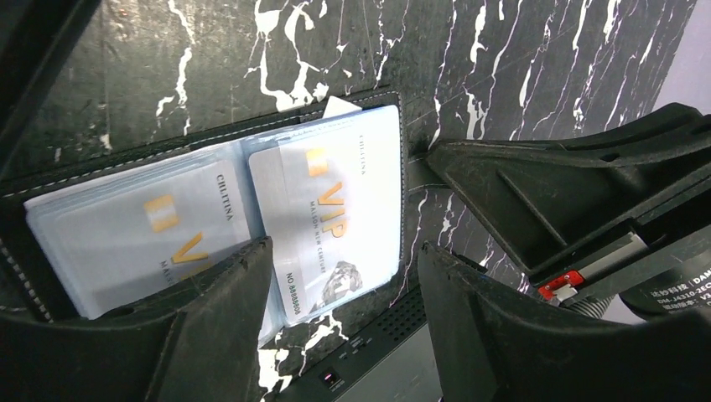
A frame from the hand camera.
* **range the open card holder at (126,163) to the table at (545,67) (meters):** 0.27
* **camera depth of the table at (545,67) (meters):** 0.26
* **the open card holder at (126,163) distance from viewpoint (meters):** 0.11
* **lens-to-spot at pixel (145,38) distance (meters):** 0.11
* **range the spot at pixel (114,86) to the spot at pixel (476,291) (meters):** 0.12
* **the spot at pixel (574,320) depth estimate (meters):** 0.07
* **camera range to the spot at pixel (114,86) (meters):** 0.11
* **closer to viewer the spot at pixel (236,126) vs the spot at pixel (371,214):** spot at pixel (236,126)
